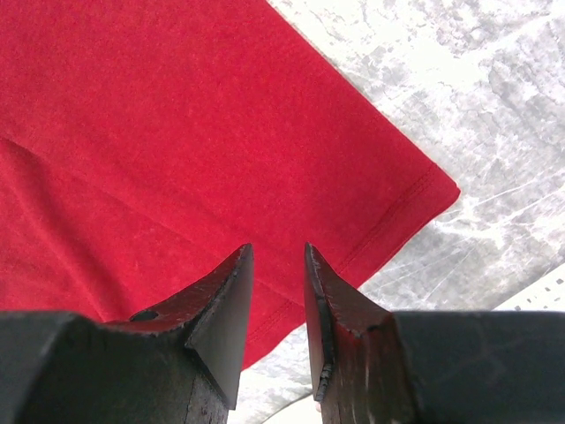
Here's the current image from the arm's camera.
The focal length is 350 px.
Operator: Who's farther from the camera here, the spot at pixel (352, 64) or the spot at pixel (227, 287)?
Robot: the spot at pixel (352, 64)
Operator: What's the camera's distance to the spot at pixel (86, 88)?
Robot: about 17.6 cm
Operator: Now find how far the spot at pixel (227, 287) is from the spot at pixel (407, 34).
Robot: about 16.4 cm
Operator: Tell me how far into the scene the spot at pixel (404, 295) sits, measured from the camera.
Robot: about 26.3 cm
